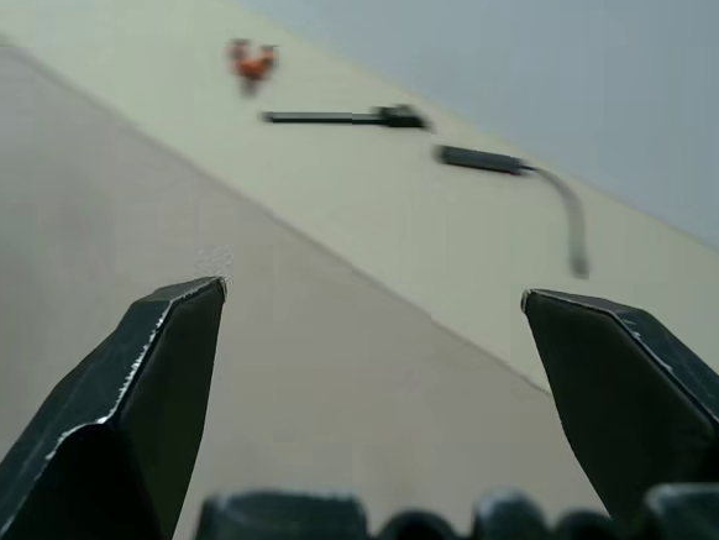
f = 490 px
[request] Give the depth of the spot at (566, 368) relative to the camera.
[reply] 8.9 cm
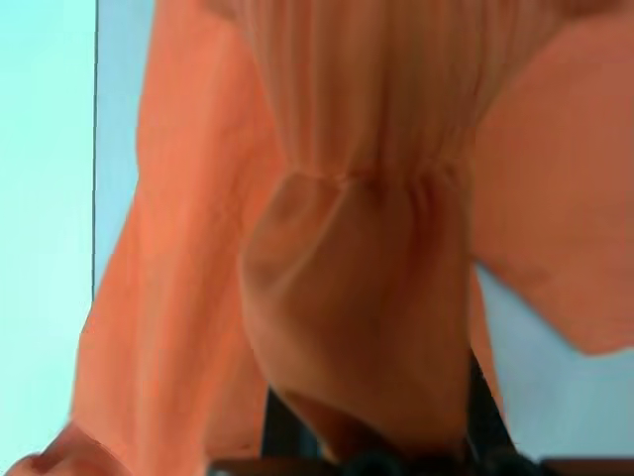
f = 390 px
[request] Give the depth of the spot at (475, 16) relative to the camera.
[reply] 7.8 cm
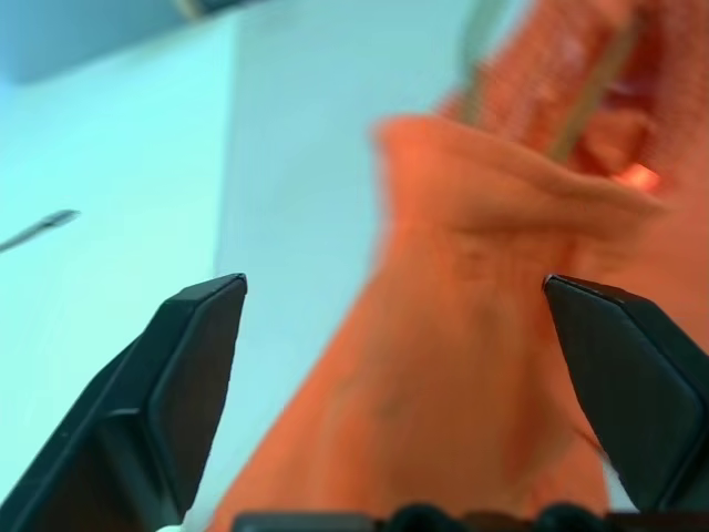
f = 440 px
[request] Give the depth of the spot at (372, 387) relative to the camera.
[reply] 17.2 cm
